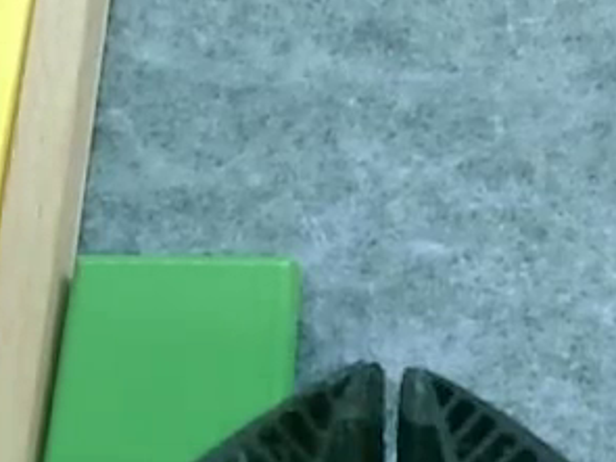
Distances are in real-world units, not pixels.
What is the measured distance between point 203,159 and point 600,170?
0.069m

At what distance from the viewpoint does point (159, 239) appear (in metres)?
0.165

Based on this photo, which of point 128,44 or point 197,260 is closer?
point 197,260

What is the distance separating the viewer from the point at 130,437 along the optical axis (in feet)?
0.483

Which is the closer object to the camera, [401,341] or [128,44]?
[401,341]

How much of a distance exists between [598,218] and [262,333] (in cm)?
5.9

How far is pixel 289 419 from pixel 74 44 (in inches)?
3.39

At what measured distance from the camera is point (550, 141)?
0.526 feet

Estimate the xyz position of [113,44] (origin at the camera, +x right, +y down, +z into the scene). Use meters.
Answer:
(-0.035, -0.034, 0.177)

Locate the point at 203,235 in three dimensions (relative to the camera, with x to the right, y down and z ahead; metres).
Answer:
(-0.017, 0.001, 0.164)

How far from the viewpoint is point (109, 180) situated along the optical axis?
170mm

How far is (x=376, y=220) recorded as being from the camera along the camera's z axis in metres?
0.161

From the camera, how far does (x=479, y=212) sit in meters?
0.159

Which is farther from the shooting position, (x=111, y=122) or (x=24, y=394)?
(x=111, y=122)

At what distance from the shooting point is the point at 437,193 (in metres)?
0.160

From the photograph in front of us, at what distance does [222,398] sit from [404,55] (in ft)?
0.223

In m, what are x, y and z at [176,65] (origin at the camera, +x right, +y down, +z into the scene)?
(-0.023, -0.030, 0.174)

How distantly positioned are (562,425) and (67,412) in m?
0.076

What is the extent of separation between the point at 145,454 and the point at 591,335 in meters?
0.072

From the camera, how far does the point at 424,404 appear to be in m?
0.114

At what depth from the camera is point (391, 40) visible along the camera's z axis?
0.557 ft
